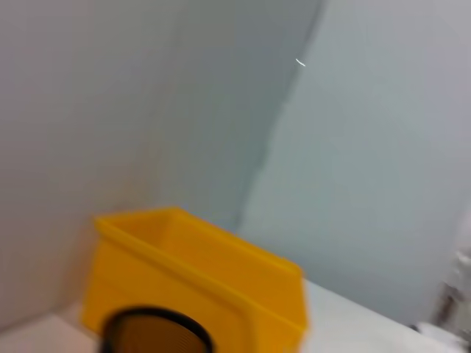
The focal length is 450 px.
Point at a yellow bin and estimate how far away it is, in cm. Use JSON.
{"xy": [167, 259], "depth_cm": 41.5}
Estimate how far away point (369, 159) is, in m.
0.845
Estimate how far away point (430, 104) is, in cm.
81.3
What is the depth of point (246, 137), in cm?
75.3
